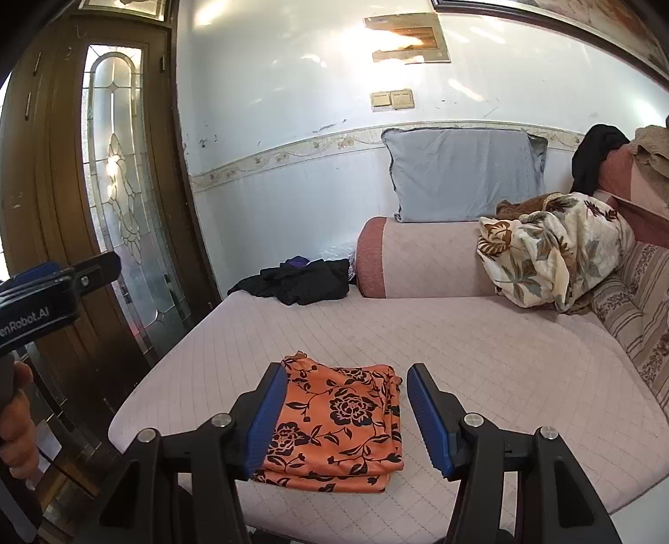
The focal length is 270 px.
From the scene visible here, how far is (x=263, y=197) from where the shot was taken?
112.5cm

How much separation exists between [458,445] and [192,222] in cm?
130.6

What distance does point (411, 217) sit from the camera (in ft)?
3.13

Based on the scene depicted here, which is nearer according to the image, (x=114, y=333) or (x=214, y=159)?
(x=114, y=333)

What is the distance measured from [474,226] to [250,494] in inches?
34.15

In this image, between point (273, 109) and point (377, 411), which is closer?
point (377, 411)

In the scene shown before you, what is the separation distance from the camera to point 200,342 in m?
0.72

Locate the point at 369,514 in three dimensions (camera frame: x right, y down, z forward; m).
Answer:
(0.041, 0.306, 0.236)

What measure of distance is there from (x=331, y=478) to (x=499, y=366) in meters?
0.39

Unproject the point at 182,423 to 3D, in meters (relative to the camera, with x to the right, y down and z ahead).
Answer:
(-0.321, 0.306, 0.429)

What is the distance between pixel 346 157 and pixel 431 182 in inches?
12.94

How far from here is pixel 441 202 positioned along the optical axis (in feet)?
2.68

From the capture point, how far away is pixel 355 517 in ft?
0.77

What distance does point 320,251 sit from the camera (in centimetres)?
117.4

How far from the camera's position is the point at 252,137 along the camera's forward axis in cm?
99.5

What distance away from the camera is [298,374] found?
464 mm

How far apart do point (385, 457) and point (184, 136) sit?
1442 mm

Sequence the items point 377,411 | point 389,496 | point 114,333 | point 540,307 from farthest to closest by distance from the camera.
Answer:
point 114,333 → point 540,307 → point 377,411 → point 389,496

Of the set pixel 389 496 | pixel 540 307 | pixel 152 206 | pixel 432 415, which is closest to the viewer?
pixel 432 415

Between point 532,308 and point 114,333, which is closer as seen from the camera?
point 532,308

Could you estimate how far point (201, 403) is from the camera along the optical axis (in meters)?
0.49

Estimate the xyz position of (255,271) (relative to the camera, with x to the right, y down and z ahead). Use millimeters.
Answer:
(-403, -7, 1346)

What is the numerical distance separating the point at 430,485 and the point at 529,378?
302 mm
